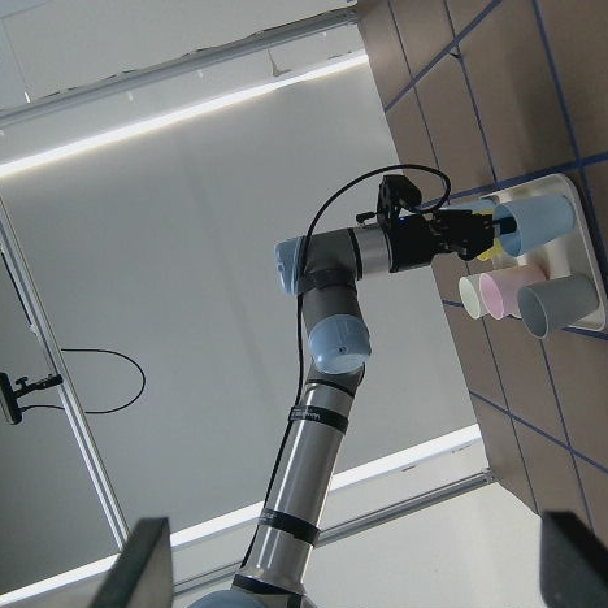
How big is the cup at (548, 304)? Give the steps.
Real span ~ 10.0 cm
Endpoints: (523, 318), (590, 283)
Apparent span = sqrt((590 - 523)**2 + (318 - 283)**2) = 76 px
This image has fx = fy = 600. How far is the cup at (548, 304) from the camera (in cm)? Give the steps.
Depth = focal length * real span / apparent span = 600 * 10.0 / 76 = 78.9 cm
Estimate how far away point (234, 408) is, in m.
2.721
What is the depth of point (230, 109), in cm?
258.1
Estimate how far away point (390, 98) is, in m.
1.366
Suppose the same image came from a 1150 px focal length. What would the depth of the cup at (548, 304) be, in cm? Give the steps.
Depth = focal length * real span / apparent span = 1150 * 10.0 / 76 = 151.3 cm
